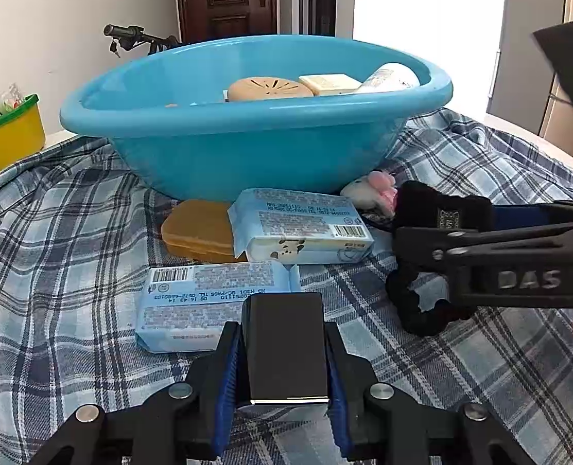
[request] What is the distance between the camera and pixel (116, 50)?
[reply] Around 0.784m.
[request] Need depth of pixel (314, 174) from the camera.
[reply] 0.191m, roughly.
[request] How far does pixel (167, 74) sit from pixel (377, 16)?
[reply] 1.385m or so.
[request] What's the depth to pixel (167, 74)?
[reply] Approximately 0.337m.
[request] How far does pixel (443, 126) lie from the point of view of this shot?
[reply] It's 0.379m away.
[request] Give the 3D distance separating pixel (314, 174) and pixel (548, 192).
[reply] About 0.279m apart.
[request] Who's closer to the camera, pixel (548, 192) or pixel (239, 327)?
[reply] Pixel (239, 327) is closer to the camera.
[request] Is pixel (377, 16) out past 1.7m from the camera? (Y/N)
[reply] N
